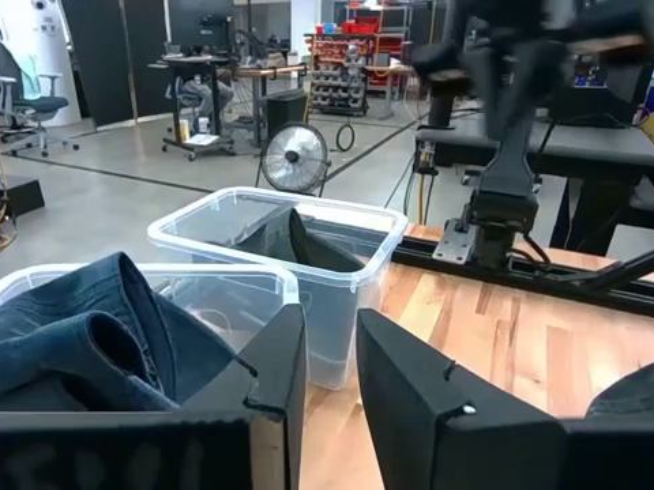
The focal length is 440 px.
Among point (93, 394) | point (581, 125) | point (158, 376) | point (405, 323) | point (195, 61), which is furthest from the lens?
point (195, 61)

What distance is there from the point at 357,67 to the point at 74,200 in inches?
125.84

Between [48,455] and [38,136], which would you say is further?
[38,136]

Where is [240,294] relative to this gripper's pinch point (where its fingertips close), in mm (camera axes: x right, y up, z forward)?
(-85, -27, 307)

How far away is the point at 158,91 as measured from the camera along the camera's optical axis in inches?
200.44

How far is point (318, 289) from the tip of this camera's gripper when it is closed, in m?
0.323

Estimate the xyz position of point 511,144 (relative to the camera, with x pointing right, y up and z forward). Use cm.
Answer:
(24.8, 13.5, 61.4)

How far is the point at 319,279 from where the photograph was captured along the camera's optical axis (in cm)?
41.5

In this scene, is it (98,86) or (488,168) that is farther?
(98,86)

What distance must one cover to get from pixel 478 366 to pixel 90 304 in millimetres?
417

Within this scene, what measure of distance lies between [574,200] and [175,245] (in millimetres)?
858

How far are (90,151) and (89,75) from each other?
0.893 m

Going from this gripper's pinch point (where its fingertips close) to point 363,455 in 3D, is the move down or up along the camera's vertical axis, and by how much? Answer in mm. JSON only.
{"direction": "down", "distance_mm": 171}

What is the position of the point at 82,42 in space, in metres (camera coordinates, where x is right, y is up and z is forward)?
(-2.715, 2.248, 4.689)

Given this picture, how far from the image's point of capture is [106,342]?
26.7cm

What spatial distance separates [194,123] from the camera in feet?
15.556

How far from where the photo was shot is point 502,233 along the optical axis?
67.0 cm

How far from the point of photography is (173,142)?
15.322ft

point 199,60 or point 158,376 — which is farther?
point 199,60

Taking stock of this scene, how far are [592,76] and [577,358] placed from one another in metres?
0.774

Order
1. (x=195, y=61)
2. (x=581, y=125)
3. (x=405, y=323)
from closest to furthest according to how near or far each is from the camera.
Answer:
(x=405, y=323)
(x=581, y=125)
(x=195, y=61)

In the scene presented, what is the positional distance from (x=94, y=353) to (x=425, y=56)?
383 millimetres

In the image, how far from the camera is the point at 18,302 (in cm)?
33.5

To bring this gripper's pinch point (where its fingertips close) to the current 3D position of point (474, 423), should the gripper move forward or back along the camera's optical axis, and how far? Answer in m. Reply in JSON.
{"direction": "back", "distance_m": 0.053}

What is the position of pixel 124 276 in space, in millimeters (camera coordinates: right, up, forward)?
(-180, -28, 379)

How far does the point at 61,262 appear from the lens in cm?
254.1

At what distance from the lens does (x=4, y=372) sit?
0.813 feet
